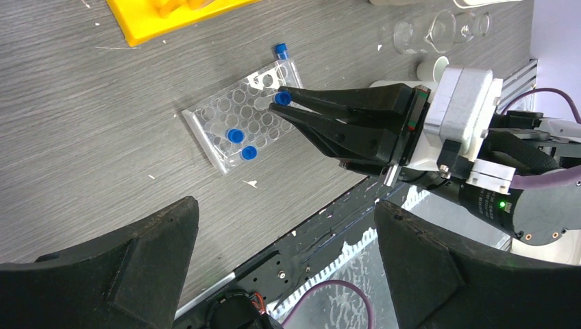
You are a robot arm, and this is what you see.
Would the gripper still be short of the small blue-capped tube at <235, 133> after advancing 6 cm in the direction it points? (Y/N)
Y
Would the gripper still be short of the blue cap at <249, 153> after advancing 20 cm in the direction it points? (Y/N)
N
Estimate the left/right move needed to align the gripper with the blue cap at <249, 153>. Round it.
Left 4 cm
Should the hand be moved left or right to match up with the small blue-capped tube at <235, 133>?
Left
